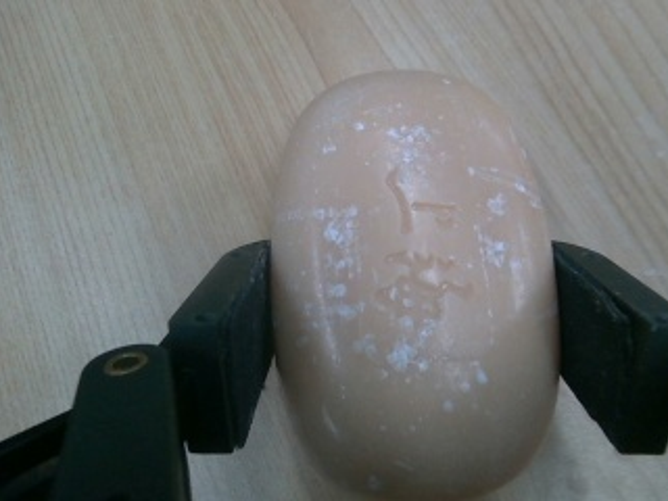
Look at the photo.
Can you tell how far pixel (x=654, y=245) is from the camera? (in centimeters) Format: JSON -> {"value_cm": 11.3}
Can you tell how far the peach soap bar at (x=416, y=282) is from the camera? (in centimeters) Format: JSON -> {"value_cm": 7.6}
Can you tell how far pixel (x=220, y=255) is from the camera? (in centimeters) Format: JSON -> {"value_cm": 12.6}
